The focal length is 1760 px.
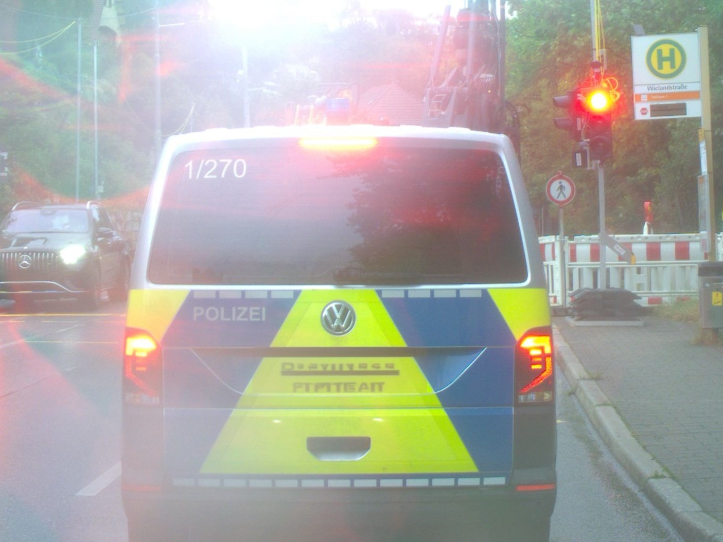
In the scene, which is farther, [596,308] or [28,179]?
[28,179]

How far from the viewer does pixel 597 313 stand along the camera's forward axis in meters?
22.2

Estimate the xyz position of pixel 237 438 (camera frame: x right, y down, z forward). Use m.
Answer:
(-0.49, 0.66, 7.00)

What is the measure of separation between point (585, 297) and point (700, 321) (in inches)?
63.0

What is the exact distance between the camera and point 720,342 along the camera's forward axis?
18.9 m

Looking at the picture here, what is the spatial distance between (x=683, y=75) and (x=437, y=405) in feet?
41.9

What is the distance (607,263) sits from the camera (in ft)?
79.6

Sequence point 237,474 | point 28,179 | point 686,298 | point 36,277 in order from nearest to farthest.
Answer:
point 237,474 < point 686,298 < point 36,277 < point 28,179

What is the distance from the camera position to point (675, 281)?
2421 cm

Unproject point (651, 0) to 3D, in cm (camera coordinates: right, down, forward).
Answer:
(536, -497, 3260)

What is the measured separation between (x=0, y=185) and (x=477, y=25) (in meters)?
20.6

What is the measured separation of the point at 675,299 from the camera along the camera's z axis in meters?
23.9

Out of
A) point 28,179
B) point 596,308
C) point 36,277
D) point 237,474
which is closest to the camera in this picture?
point 237,474

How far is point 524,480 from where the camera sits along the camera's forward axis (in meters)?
7.00

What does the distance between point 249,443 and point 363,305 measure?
2.33 feet

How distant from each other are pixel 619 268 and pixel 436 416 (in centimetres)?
1602

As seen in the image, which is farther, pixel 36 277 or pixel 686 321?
pixel 36 277

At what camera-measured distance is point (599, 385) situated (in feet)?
50.2

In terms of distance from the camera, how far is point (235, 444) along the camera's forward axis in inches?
276

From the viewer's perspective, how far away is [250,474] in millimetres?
6985

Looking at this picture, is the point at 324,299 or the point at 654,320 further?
the point at 654,320

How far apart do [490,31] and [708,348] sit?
39.3 m

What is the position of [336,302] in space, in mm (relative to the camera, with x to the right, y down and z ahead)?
(-100, 125, 6991)
